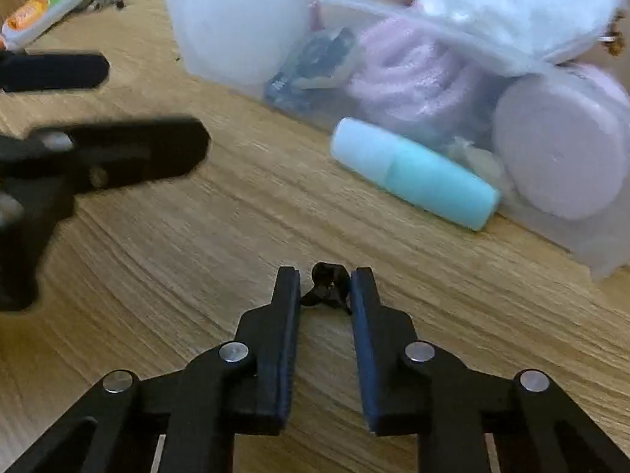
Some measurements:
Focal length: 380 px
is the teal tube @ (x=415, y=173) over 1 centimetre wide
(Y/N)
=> Y
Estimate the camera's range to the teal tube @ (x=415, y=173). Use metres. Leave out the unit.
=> 0.141
